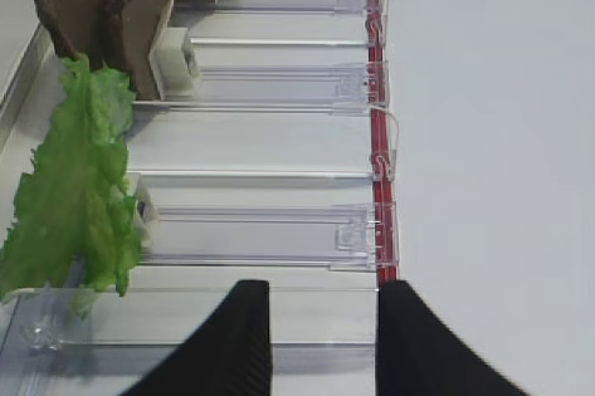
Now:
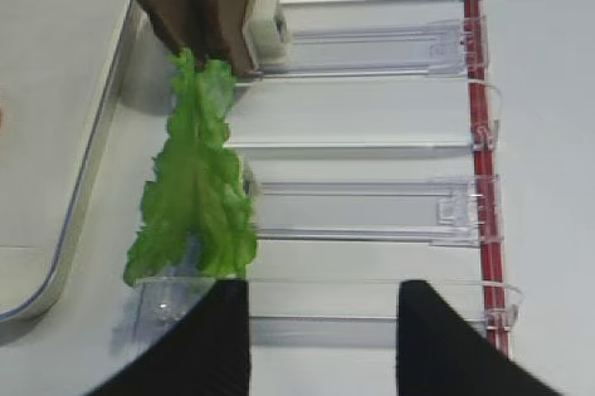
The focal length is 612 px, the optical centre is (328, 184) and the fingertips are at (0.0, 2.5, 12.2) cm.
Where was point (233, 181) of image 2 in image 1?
[119, 180]
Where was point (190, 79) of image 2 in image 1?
[83, 79]
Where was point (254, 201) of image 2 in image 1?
[149, 226]
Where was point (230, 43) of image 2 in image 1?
[134, 66]
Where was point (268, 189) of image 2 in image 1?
[165, 215]
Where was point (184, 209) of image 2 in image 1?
[68, 224]
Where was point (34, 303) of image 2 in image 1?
out of view
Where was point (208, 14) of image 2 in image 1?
[112, 33]
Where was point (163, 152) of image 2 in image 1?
[44, 144]
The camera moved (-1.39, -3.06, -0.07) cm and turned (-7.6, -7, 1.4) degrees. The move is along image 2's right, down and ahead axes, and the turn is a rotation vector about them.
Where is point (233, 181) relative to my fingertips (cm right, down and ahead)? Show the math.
In image 1: (119, 180)
Lens distortion: small
With the camera's turn undone = (119, 180) rotated by (7.6, 7, -1.4) degrees = (197, 104)
Parallax in y = 104 - 181 = -77 px
Pixels from centre = 104 - 184 = -80 px
Depth = (focal length × move down - pixels from centre × move ahead) / parallax = (612 × (-3.06) - (-80) × (-0.07)) / (-77) = (-1872.72 - 5.6) / (-77) = -1878.32 / (-77) = 24.4 cm
Right of the camera = (x - centre x) × depth / focal length = (233 - 328) × 24.4 / 612 = -3.8 cm
Down from the camera = (y - centre y) × depth / focal length = (181 - 184) × 24.4 / 612 = -0.1 cm
From the fingertips = (right, down, depth) - fingertips = (-3.8, -0.1, 24.4) - (0.0, 2.5, 12.2) = (-3.8, -2.6, 12.2) cm
Is that point where the fingertips would close? no
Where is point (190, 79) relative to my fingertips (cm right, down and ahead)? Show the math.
In image 1: (83, 79)
Lens distortion: small
With the camera's turn undone = (83, 79) rotated by (7.6, 7, -1.4) degrees = (157, 4)
Parallax in y = 4 - 79 = -75 px
Pixels from centre = 4 - 184 = -180 px
Depth = (focal length × move down - pixels from centre × move ahead) / parallax = (612 × (-3.06) - (-180) × (-0.07)) / (-75) = (-1872.72 - 12.6) / (-75) = -1885.32 / (-75) = 25.1 cm
Right of the camera = (x - centre x) × depth / focal length = (190 - 328) × 25.1 / 612 = -5.7 cm
Down from the camera = (y - centre y) × depth / focal length = (79 - 184) × 25.1 / 612 = -4.3 cm
From the fingertips = (right, down, depth) - fingertips = (-5.7, -4.3, 25.1) - (0.0, 2.5, 12.2) = (-5.7, -6.8, 12.9) cm
Is that point where the fingertips would close? no
